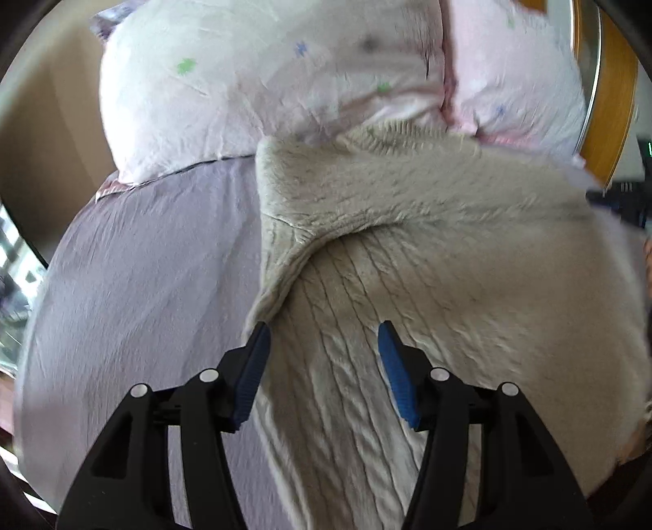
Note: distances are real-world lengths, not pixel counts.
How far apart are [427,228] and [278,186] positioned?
0.129 m

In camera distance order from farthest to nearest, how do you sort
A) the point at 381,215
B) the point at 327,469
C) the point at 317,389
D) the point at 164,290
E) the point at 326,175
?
the point at 326,175, the point at 381,215, the point at 164,290, the point at 317,389, the point at 327,469

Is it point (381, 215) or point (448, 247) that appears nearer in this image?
point (448, 247)

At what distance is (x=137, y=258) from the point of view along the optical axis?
0.180 meters

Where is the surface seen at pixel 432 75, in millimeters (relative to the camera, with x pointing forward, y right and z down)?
(268, 165, -292)

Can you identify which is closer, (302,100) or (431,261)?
(431,261)

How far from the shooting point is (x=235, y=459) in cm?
9.4

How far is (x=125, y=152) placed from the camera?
236 millimetres

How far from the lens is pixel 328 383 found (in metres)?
0.116

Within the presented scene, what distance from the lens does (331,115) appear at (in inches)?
10.55

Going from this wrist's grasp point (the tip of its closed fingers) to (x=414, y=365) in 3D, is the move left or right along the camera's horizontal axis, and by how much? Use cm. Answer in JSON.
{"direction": "right", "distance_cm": 3.4}

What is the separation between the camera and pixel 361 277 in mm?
160

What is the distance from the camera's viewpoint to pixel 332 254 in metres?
0.173

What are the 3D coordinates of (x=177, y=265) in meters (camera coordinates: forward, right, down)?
(0.174, -0.115, -0.003)

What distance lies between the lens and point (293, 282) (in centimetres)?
15.3

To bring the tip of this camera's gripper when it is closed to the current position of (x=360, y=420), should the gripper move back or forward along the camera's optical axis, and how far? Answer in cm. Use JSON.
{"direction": "back", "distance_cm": 2.6}

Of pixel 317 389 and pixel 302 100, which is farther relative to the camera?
pixel 302 100

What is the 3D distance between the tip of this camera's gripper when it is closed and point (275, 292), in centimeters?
3.7

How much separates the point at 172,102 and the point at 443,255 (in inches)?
12.83

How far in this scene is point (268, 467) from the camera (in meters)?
0.092

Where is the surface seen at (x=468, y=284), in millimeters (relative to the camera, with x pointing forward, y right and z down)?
(152, 100, 11)

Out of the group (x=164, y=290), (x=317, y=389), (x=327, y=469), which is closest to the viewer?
(x=327, y=469)

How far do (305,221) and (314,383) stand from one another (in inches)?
4.48

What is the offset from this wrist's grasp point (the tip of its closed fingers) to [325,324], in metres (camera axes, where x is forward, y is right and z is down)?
(0.007, 0.002, -0.004)

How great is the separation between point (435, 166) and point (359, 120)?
0.376ft

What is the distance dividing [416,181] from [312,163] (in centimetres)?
10.9

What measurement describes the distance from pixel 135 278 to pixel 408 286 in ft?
0.693
